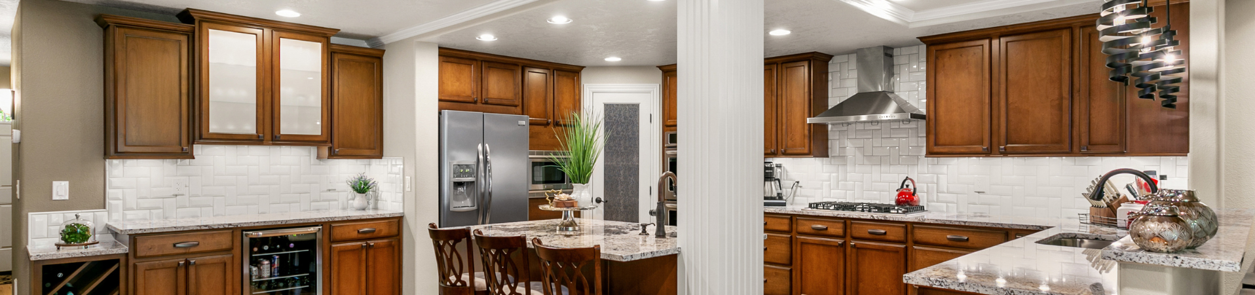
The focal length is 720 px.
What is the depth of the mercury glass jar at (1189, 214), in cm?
172.1
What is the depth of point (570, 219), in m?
3.902
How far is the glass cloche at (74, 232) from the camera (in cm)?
401.6
